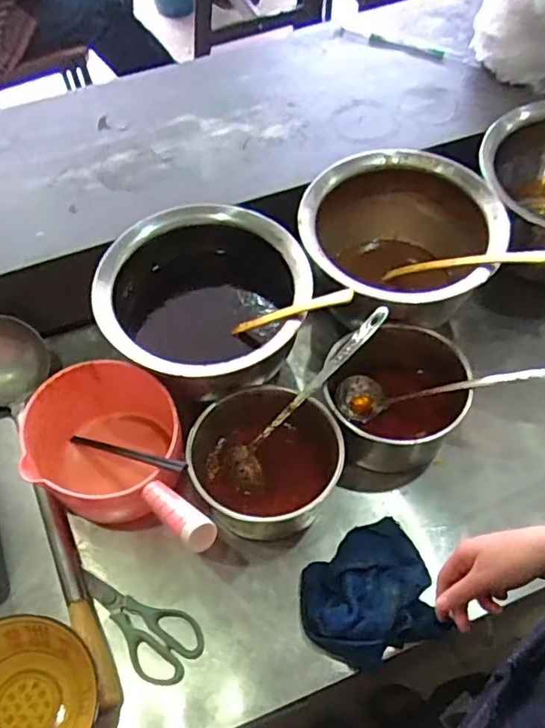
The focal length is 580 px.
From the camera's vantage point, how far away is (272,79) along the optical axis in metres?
0.979

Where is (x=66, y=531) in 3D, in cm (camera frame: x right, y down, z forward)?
(-23.8, 19.7, 64.2)

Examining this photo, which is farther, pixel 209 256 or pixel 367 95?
pixel 367 95

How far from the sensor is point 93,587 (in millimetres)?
620

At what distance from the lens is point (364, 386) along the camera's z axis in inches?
29.83

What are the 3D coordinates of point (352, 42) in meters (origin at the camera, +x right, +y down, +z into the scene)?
(0.122, -0.481, 1.000)

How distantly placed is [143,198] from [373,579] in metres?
0.569

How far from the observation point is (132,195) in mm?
822

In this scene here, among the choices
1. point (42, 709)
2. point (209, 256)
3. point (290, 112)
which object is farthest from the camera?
point (290, 112)

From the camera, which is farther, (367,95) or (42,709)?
(367,95)

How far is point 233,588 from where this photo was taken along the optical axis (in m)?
0.631

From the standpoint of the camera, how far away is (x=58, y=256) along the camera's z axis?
2.488 ft

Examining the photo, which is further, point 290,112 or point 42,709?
point 290,112

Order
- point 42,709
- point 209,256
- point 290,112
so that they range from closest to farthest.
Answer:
point 42,709 → point 209,256 → point 290,112

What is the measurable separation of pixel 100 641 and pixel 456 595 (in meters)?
0.367

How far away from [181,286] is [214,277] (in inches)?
1.87

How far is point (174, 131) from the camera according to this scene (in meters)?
0.881

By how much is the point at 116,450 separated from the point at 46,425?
0.111 metres

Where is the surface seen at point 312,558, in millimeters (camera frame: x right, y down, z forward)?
(46, 233, 657)

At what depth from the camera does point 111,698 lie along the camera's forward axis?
1.790 ft

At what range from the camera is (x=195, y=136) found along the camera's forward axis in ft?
2.893

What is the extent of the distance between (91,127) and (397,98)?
44.6 centimetres

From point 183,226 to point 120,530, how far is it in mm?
385
